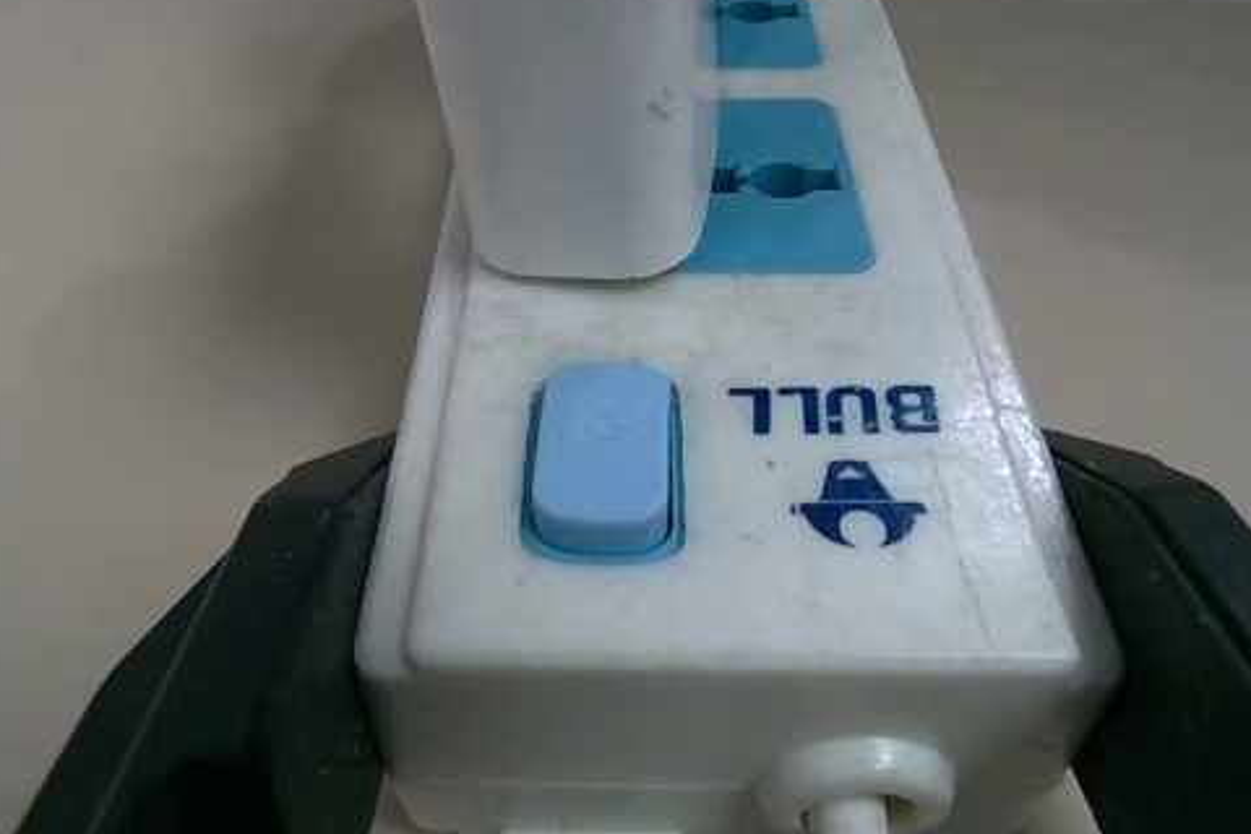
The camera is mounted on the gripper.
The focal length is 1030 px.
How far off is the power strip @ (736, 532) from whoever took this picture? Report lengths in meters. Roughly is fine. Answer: It's roughly 0.08 meters from the lens.
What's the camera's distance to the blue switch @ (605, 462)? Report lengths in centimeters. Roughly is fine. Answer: Its depth is about 8 centimeters.
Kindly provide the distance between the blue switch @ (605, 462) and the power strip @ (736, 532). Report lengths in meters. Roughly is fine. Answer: About 0.01 meters.
